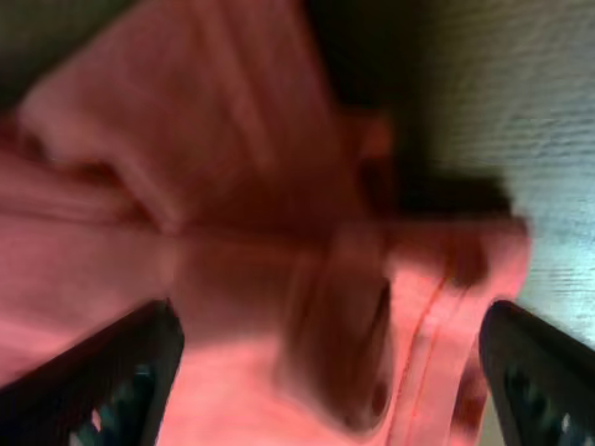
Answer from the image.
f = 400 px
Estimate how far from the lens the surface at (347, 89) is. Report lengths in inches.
4.2
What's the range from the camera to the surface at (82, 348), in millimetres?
73
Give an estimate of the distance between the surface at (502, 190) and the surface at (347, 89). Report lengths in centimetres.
5.0
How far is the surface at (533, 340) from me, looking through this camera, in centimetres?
7.2
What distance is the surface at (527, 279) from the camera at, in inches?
4.5
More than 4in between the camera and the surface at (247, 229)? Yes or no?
yes
